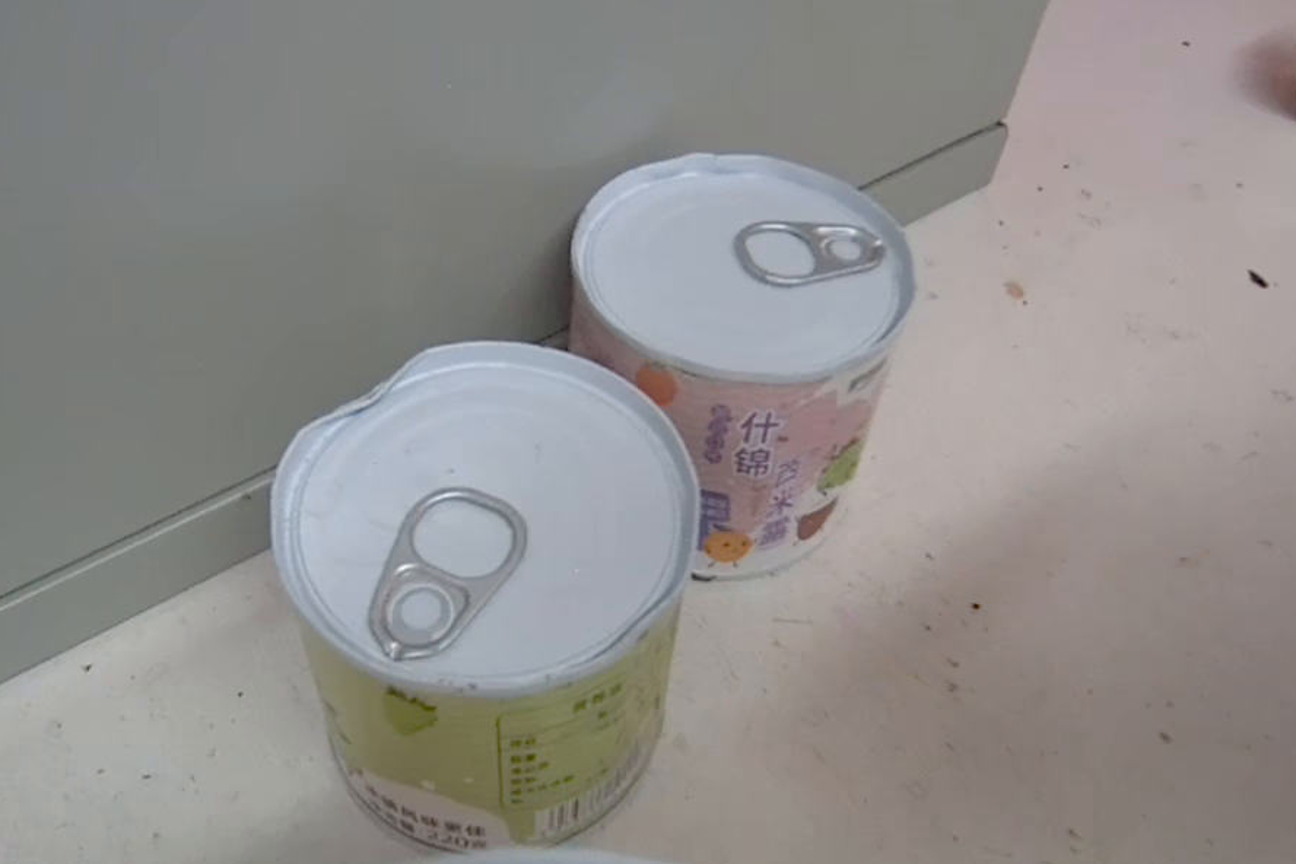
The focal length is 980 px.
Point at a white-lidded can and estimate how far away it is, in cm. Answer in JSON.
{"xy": [489, 499], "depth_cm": 17.2}
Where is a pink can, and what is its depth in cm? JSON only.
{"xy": [742, 269], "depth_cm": 21.4}
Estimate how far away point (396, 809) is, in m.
0.190
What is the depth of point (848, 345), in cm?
20.1
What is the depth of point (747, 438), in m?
0.203
